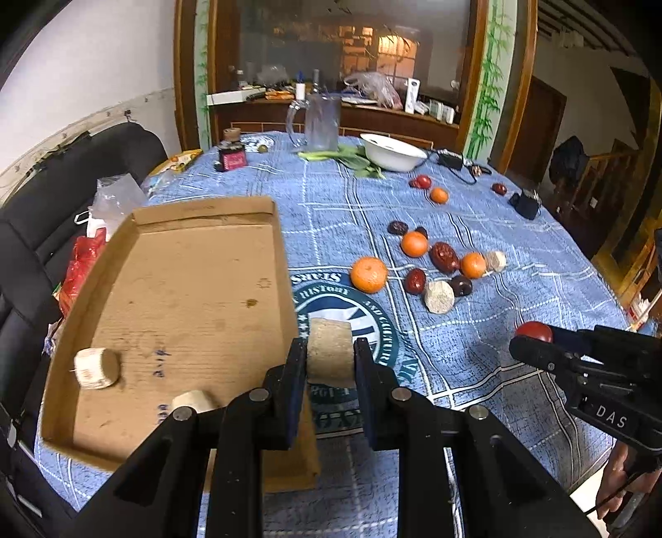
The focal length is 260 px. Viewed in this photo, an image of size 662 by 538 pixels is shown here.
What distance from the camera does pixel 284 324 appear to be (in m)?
0.206

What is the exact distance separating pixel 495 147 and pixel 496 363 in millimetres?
1273

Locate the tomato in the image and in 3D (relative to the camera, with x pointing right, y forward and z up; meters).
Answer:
[533,331], at (0.142, 0.133, -0.037)

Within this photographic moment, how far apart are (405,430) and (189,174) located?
20.95 inches

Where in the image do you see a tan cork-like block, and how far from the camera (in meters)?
(329, 351), 0.112 meters

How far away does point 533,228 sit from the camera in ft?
1.375

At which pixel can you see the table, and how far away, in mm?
[517, 231], 391 mm

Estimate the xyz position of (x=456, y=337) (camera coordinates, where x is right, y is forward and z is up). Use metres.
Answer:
(0.118, 0.213, -0.055)

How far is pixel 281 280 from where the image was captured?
0.231 metres

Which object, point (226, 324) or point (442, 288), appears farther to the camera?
point (442, 288)

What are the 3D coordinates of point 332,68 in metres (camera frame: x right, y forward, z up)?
(0.010, 0.919, 1.013)

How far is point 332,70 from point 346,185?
0.988m

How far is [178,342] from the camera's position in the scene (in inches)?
7.09

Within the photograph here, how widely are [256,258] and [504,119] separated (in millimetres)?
1311

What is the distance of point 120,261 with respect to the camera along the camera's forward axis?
0.750ft

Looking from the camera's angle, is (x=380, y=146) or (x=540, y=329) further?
(x=380, y=146)

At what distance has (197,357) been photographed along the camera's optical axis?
0.175 metres

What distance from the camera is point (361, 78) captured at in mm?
878

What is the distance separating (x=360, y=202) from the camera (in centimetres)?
38.6

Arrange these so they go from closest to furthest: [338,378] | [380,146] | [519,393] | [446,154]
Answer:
[338,378] < [519,393] < [380,146] < [446,154]

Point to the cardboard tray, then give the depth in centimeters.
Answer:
(186, 289), 22.3 centimeters
